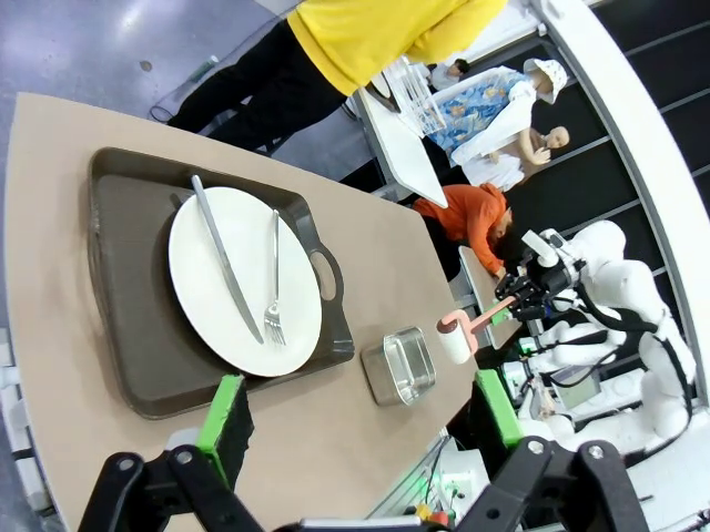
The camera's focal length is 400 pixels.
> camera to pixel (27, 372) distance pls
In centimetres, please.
24.5 centimetres
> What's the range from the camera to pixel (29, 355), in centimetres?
25.2 centimetres
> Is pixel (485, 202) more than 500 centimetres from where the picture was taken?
no
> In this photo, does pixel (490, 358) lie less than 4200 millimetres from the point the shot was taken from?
yes
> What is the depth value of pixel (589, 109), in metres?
3.895 metres
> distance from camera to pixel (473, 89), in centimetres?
203.2 centimetres
